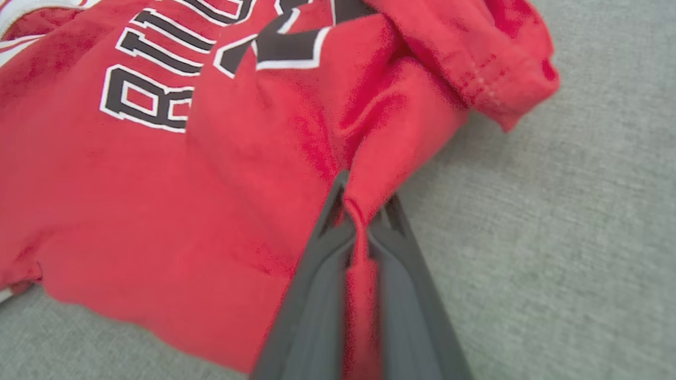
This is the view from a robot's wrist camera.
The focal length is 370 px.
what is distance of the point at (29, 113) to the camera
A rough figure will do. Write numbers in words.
eighteen centimetres
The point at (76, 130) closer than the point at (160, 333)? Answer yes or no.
no
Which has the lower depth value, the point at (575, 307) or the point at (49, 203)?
the point at (575, 307)
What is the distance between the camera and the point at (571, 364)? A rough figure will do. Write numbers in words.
nine centimetres
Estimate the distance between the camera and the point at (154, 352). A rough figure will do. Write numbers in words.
twelve centimetres
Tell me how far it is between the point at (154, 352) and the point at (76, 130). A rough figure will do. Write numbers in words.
eleven centimetres
